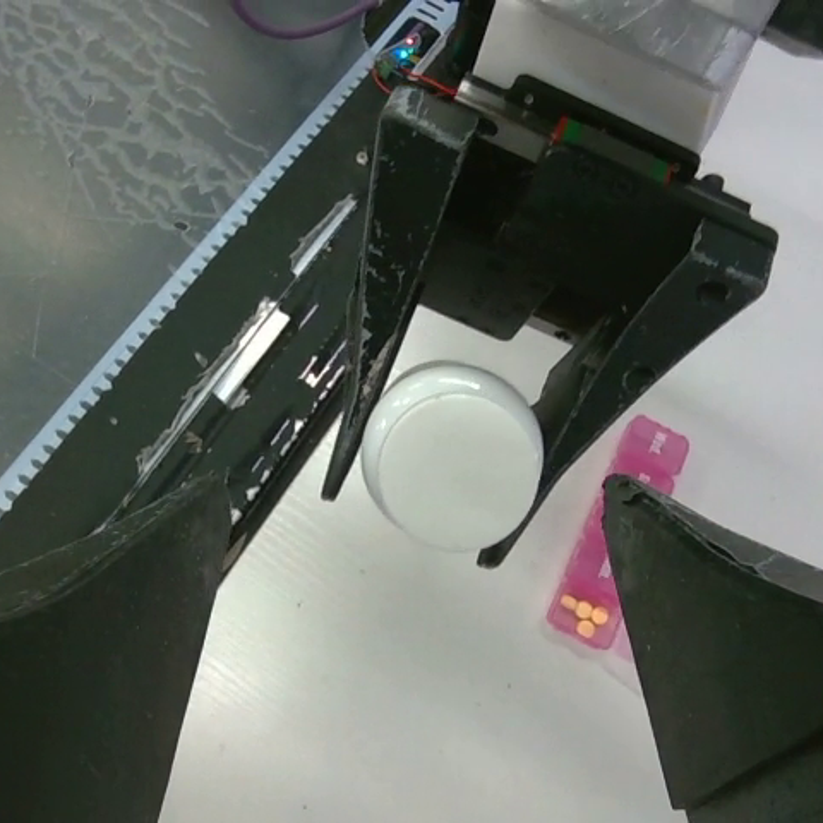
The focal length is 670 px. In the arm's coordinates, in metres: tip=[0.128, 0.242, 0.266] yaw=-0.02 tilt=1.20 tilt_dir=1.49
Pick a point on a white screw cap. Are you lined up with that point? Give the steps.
White screw cap: pixel (451, 441)
Where the gripper would land if lowered vertically: (408, 498)
Offset right in the picture ≈ 0.010 m
Offset up in the picture ≈ 0.013 m
Picture right, in the arm's axes = (cos(yaw), sin(yaw)) = (cos(-0.02), sin(-0.02)) = (1.000, -0.020)
Picture up, in the arm's axes = (-sin(yaw), cos(yaw)) = (0.020, 1.000)
Move = offset right * picture right + offset up * picture up = 0.010 * (1.000, -0.020) + 0.013 * (0.020, 1.000) = (0.010, 0.013) m
Target = tip + move = (0.128, 0.242) + (0.010, 0.013) = (0.138, 0.255) m
Distance to move = sqrt(0.010^2 + 0.013^2) = 0.016 m
Lined up (within 0.02 m)? 0.016 < 0.02, so yes
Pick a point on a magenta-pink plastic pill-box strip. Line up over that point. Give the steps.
Magenta-pink plastic pill-box strip: pixel (585, 609)
Where the gripper would land if lowered vertically: (408, 498)
Offset right in the picture ≈ 0.134 m
Offset up in the picture ≈ -0.021 m
Picture right, in the arm's axes = (cos(yaw), sin(yaw)) = (cos(-0.02), sin(-0.02)) = (1.000, -0.020)
Picture up, in the arm's axes = (-sin(yaw), cos(yaw)) = (0.020, 1.000)
Move = offset right * picture right + offset up * picture up = 0.134 * (1.000, -0.020) + (-0.021) * (0.020, 1.000) = (0.134, -0.024) m
Target = tip + move = (0.128, 0.242) + (0.134, -0.024) = (0.262, 0.218) m
Distance to move = sqrt(0.134^2 + (-0.024)^2) = 0.136 m
Lined up before moving (within 0.02 m)? 0.136 >= 0.02, so no
